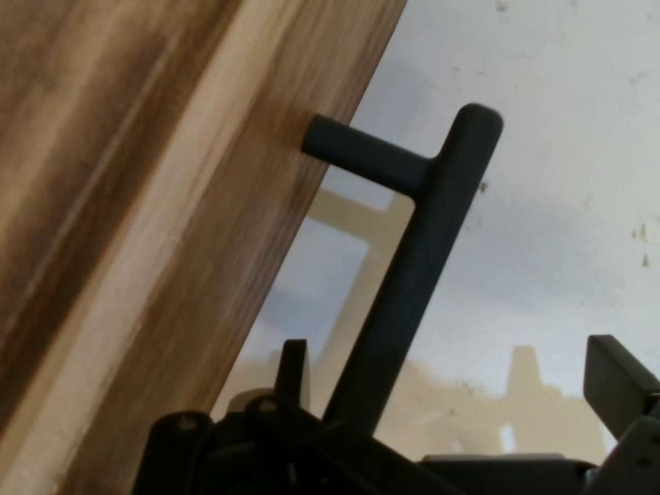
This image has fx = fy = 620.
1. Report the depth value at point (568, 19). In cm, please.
28.2 cm
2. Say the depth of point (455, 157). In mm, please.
190 mm
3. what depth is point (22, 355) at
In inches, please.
4.7 in
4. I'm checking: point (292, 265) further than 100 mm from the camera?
yes
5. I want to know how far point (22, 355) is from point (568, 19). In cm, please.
26.2 cm
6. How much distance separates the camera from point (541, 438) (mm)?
236 mm
